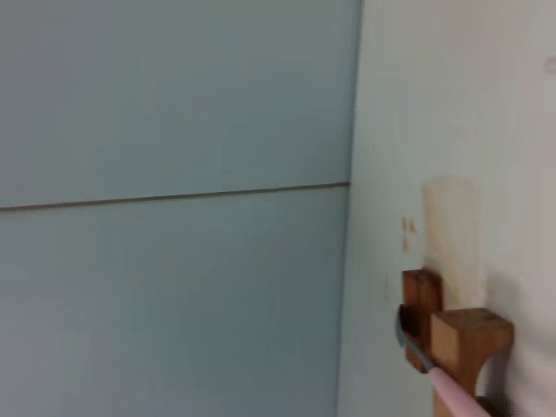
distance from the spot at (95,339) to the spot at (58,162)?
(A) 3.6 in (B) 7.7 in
B
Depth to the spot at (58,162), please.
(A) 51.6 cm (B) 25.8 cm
A
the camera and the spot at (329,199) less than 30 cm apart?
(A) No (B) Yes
A
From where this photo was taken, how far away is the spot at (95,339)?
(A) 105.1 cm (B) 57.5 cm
B
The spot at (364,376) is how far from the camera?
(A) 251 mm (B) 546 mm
B
